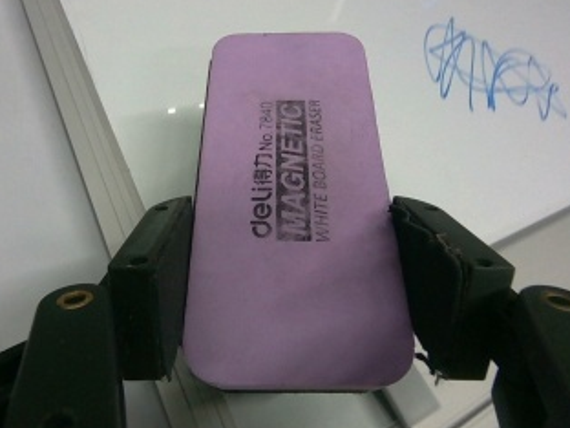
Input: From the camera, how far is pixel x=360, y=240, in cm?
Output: 9.6 centimeters.
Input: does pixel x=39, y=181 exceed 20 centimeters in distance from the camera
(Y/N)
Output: N
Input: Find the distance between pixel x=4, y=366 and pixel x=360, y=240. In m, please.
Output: Around 0.075 meters.
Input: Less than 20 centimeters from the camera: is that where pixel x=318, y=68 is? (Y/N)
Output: Y
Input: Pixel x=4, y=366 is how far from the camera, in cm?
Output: Close to 6.1 centimeters.
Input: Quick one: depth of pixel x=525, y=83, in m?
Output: That's 0.268 meters.
